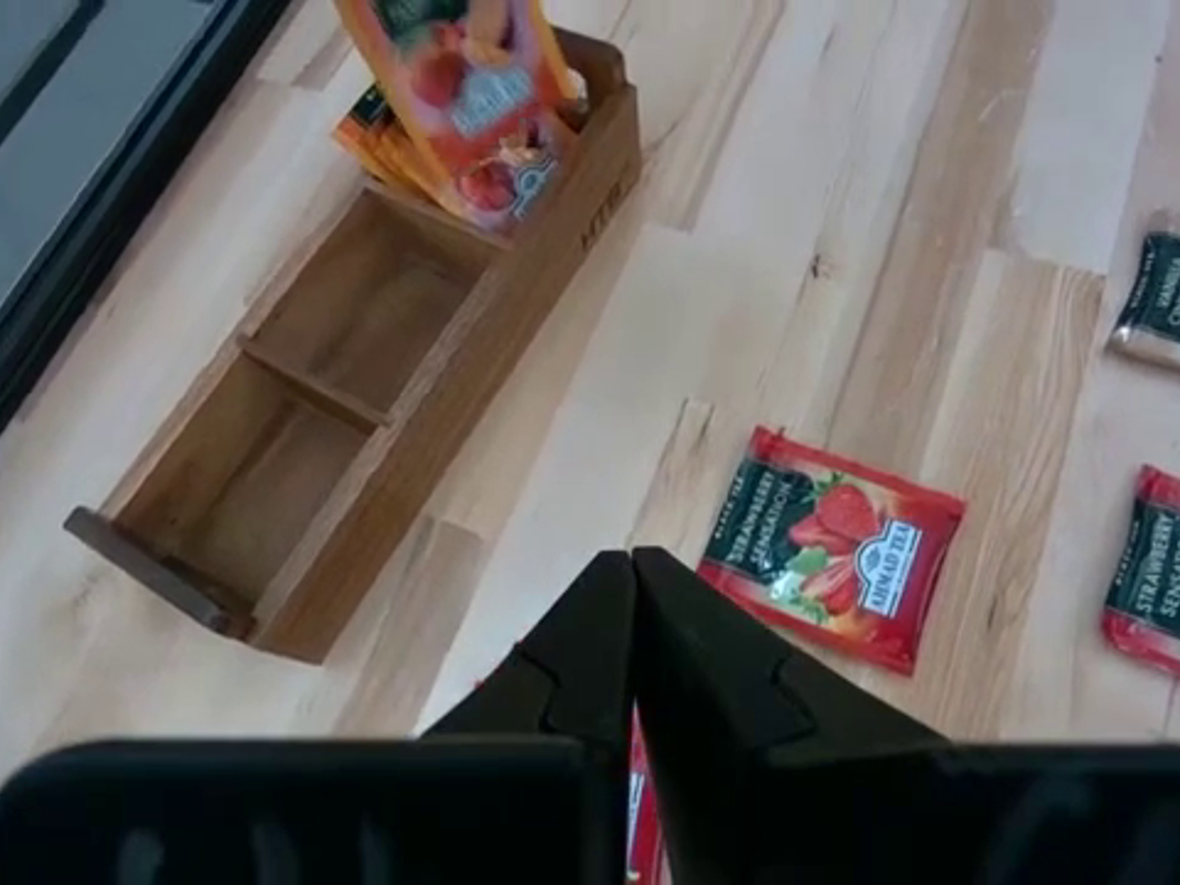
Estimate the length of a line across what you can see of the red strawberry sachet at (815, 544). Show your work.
True span ≈ 7.3 cm
Edges: (722, 510), (932, 588)
Span in pixels = sqrt((932 - 722)^2 + (588 - 510)^2) = 224 px
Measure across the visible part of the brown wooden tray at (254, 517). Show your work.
True span ≈ 8.5 cm
Edges: (304, 265), (493, 394)
Span in pixels = sqrt((493 - 304)^2 + (394 - 265)^2) = 229 px
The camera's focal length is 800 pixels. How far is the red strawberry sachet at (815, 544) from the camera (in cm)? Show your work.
Distance from the camera = focal length * true span / span in pixels = 800 * 7.3 / 224 = 26.1 cm
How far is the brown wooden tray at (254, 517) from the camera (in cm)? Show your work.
Distance from the camera = focal length * true span / span in pixels = 800 * 8.5 / 229 = 29.7 cm
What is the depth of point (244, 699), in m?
0.29
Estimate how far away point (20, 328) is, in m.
0.34
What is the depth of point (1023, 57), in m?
0.34
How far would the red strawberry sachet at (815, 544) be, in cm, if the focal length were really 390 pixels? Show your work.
Distance from the camera = focal length * true span / span in pixels = 390 * 7.3 / 224 = 12.7 cm
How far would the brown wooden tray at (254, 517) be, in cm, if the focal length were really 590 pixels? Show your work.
Distance from the camera = focal length * true span / span in pixels = 590 * 8.5 / 229 = 21.9 cm
